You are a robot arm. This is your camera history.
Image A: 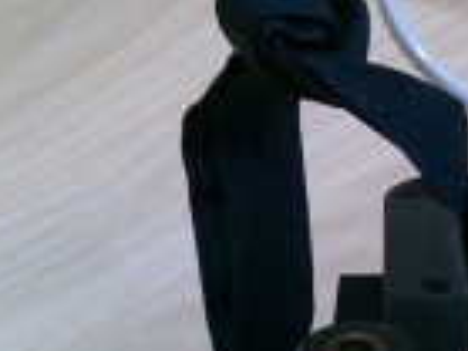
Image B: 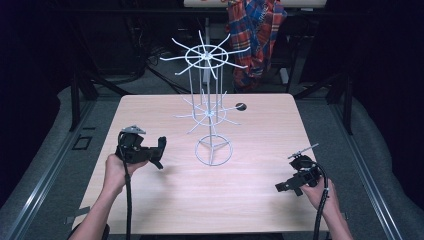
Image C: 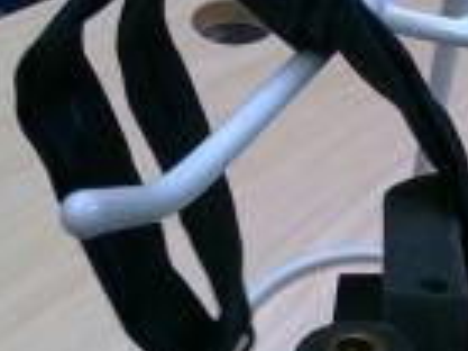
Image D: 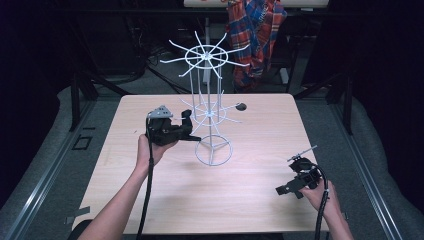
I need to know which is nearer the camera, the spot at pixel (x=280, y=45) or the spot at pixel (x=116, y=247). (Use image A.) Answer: The spot at pixel (x=280, y=45) is nearer.
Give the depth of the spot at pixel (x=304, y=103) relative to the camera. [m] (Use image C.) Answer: Somewhere near 0.403 meters.
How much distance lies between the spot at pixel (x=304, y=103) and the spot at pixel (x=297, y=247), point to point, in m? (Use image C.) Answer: approx 0.102 meters
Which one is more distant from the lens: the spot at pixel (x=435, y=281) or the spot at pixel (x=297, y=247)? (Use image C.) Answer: The spot at pixel (x=297, y=247) is further.
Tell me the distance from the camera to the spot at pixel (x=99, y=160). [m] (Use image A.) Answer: That's 0.247 meters.
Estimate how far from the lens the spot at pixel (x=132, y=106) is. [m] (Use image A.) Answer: Its depth is about 0.257 meters.
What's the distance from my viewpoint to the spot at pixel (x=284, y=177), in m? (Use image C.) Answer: 0.363 meters, roughly.
